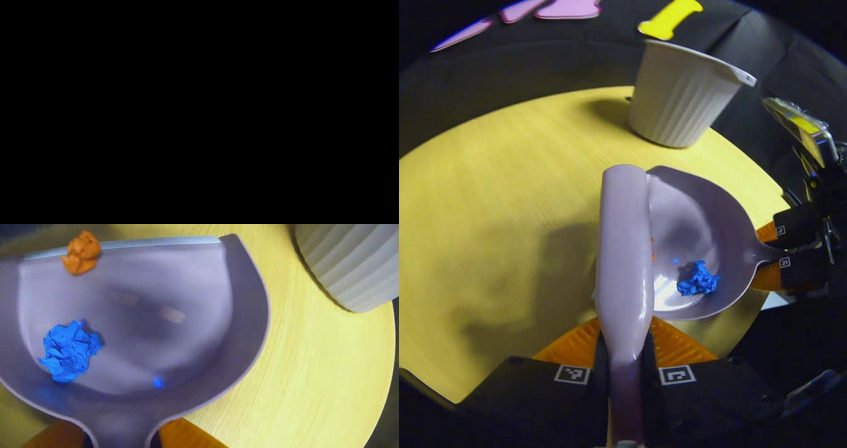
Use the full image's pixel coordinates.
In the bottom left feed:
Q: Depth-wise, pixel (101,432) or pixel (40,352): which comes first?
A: Pixel (101,432).
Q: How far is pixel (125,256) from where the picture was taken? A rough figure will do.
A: ~16 centimetres.
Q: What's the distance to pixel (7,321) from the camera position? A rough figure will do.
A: ~12 centimetres.
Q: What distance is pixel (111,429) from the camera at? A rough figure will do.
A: ~11 centimetres.
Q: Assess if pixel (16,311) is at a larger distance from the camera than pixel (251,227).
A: No.
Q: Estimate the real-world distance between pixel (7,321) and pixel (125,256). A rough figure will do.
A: ~12 centimetres.
